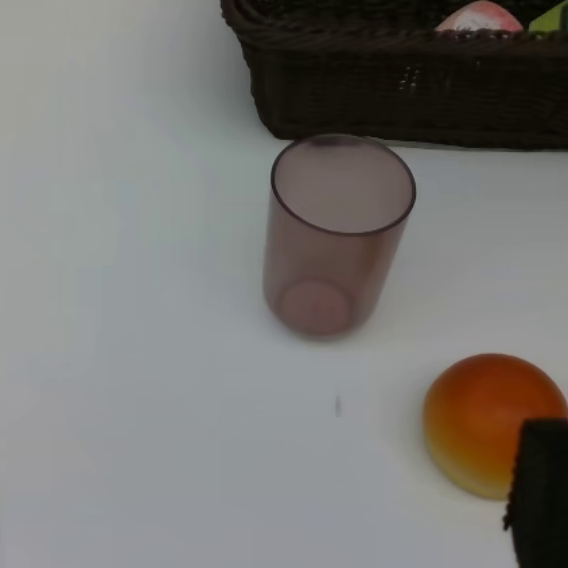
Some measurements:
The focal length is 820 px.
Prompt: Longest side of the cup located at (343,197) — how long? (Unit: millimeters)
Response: It comes to about 110 mm.

